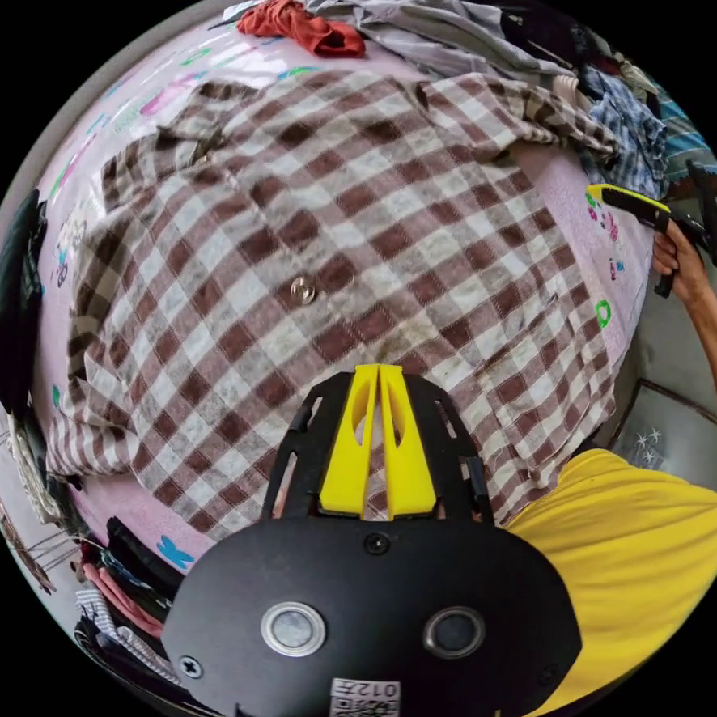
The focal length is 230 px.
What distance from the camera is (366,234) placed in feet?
0.645

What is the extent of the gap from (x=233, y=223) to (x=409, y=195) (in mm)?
173

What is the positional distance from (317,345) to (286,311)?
4.1 centimetres

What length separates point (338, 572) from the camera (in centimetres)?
3.8

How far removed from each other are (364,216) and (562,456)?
1.337ft

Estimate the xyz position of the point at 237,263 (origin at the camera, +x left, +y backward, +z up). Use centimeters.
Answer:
(11.1, -18.3, 8.7)

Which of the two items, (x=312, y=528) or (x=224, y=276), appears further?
(x=224, y=276)

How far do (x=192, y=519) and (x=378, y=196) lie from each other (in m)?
0.435

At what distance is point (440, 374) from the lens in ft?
0.709

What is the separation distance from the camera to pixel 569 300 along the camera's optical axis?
221 millimetres

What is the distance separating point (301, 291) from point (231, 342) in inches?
3.13

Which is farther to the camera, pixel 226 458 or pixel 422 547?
pixel 226 458

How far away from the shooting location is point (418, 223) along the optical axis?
19.9 cm

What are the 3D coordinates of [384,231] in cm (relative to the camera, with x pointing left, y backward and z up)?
(-2.4, -19.8, 12.2)

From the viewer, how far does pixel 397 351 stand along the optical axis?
0.208 meters

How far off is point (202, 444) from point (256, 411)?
82mm

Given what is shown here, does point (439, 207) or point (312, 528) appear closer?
point (312, 528)

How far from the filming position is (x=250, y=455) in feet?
0.696

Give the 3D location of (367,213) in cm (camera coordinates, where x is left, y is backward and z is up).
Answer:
(-0.7, -19.4, 13.9)

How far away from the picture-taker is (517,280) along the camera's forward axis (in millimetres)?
210

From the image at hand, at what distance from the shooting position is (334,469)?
7.0 centimetres
